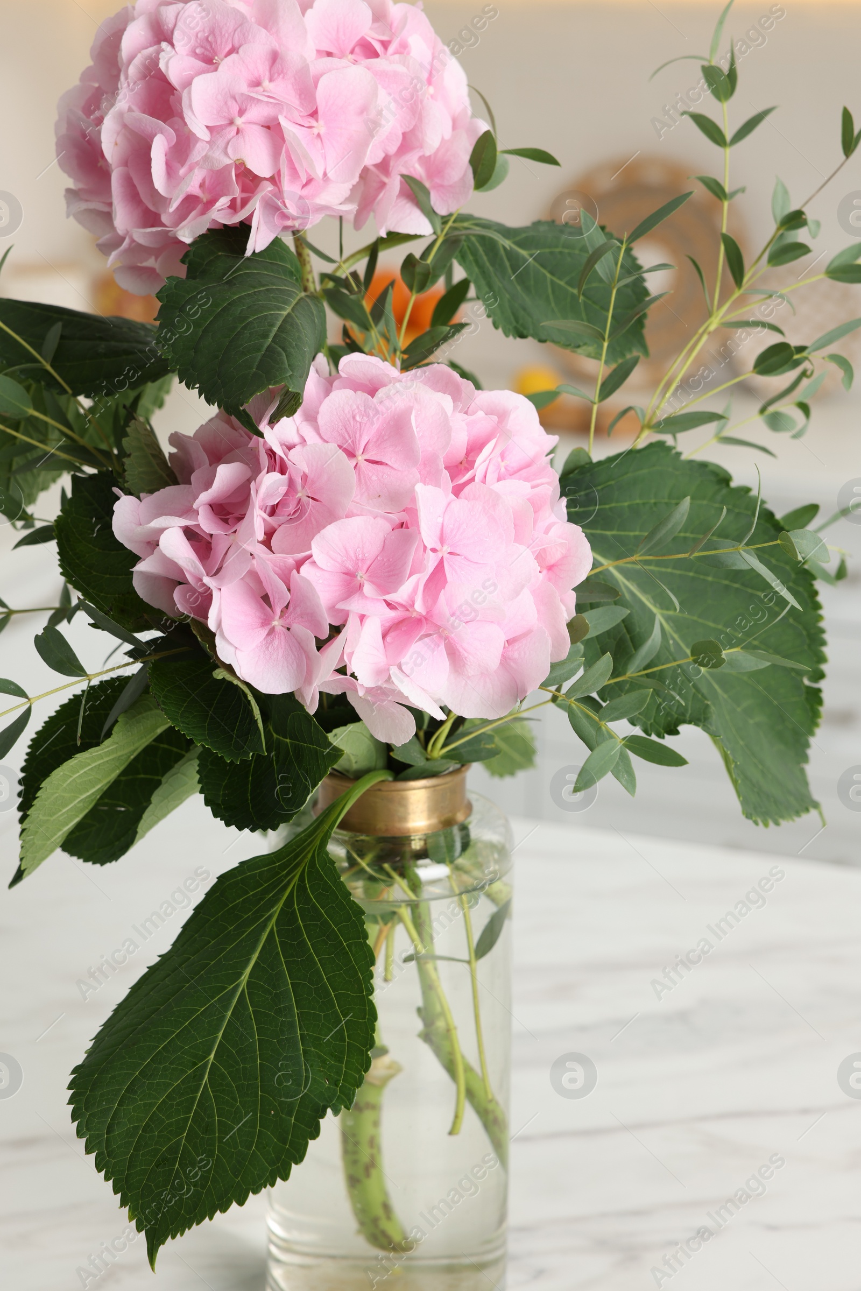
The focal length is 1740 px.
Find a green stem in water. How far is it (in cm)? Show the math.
Location: (449, 1043)
Opposite edges: (416, 907), (503, 1165)
Apparent span = √((503 − 416)² + (1165 − 907)²) = 272 px
Actual span ≈ 9.7 cm
Distance = focal length × actual span ÷ apparent span = 1740 × 9.7 ÷ 272 = 62.1 cm
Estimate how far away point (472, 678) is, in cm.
49.3
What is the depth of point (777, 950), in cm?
86.0
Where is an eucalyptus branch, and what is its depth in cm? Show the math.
Location: (604, 347)
Opposite edges: (589, 453), (625, 237)
Apparent span = √((625 − 589)² + (453 − 237)²) = 219 px
Actual span ≈ 6.9 cm
Distance = focal length × actual span ÷ apparent span = 1740 × 6.9 ÷ 219 = 54.8 cm
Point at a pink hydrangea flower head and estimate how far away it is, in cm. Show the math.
Location: (372, 542)
Opposite edges: (114, 516), (589, 568)
Apparent span = √((589 − 114)² + (568 − 516)²) = 478 px
Actual span ≈ 13.5 cm
Distance = focal length × actual span ÷ apparent span = 1740 × 13.5 ÷ 478 = 49.1 cm
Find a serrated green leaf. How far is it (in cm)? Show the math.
Location: (234, 1039)
Opposite edges: (133, 1214), (385, 772)
Apparent span = √((385 − 133)² + (1214 − 772)²) = 509 px
Actual span ≈ 15.2 cm
Distance = focal length × actual span ÷ apparent span = 1740 × 15.2 ÷ 509 = 52.0 cm
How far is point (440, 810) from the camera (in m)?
0.606
